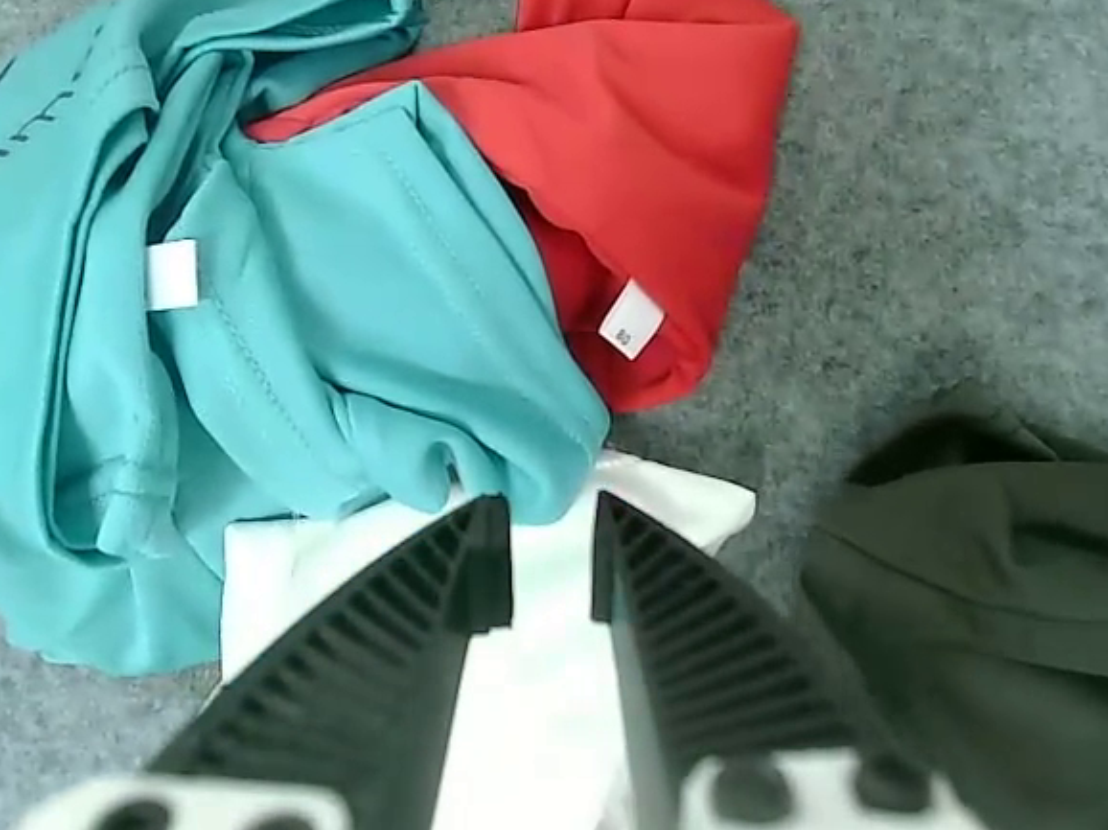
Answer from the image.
Operator: Looking at the small white label seen at (631, 324), how wide is it, in inches?
Robot: 0.4 inches.
